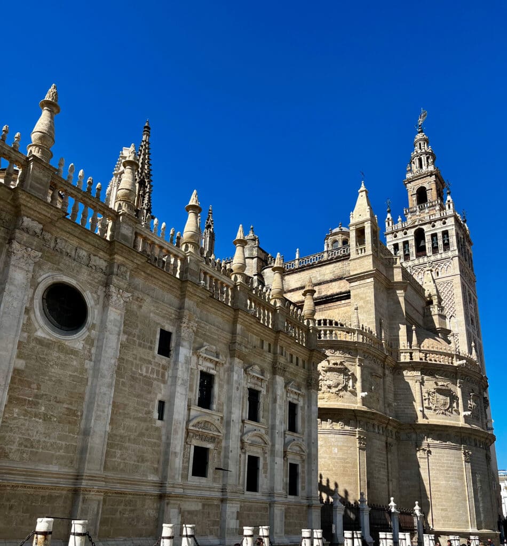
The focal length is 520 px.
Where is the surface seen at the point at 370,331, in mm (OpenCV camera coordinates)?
(7878, 3966, 35281)

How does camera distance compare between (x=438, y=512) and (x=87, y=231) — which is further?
(x=438, y=512)

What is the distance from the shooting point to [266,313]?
21906 millimetres

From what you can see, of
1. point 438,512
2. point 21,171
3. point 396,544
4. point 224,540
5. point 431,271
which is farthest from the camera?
point 431,271

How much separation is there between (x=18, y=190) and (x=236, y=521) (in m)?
12.3

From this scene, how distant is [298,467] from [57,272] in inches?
524

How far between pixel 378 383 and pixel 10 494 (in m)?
26.8

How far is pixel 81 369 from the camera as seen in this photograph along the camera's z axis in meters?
13.9

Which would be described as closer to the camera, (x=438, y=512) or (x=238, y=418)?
(x=238, y=418)

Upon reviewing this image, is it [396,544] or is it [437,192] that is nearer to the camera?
[396,544]

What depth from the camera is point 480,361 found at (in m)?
61.5

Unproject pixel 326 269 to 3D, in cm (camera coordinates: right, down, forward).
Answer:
(575, -27, 4141)

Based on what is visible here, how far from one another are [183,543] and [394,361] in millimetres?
27435

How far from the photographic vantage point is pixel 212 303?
18500 millimetres

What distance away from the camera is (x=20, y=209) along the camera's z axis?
1277cm

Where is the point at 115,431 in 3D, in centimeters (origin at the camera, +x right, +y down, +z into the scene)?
(-375, 429, 1419)

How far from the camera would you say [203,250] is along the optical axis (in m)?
20.3

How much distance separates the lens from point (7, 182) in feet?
42.3

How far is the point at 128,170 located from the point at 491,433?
110ft

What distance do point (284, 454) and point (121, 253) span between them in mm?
10784

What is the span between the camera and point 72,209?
14367 millimetres

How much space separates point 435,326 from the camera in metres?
45.5

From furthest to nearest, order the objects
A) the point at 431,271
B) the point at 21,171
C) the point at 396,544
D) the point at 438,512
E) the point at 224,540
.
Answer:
the point at 431,271 → the point at 438,512 → the point at 396,544 → the point at 224,540 → the point at 21,171
